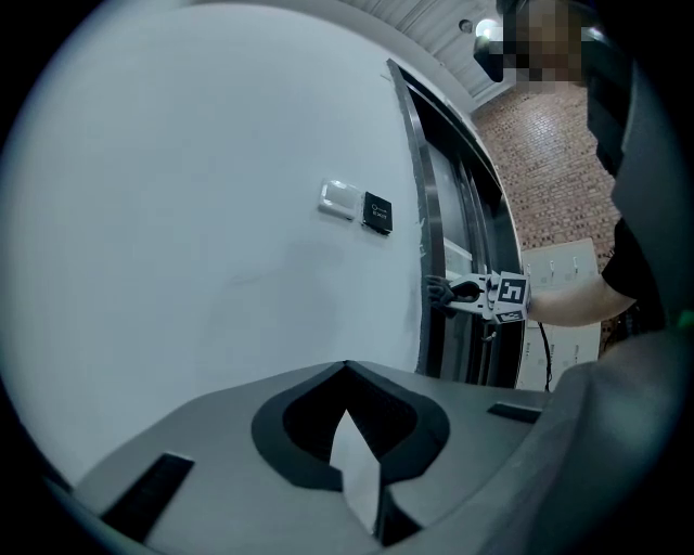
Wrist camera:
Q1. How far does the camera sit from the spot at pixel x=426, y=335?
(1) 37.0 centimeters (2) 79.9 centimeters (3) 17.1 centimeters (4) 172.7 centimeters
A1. 1

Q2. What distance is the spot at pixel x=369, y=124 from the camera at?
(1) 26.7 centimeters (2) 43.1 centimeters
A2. 2

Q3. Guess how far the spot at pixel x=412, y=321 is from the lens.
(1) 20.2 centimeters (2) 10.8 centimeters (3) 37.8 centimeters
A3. 3

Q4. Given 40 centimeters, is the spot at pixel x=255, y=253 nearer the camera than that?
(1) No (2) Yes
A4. 2

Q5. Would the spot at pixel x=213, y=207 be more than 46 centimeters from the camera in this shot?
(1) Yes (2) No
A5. 2

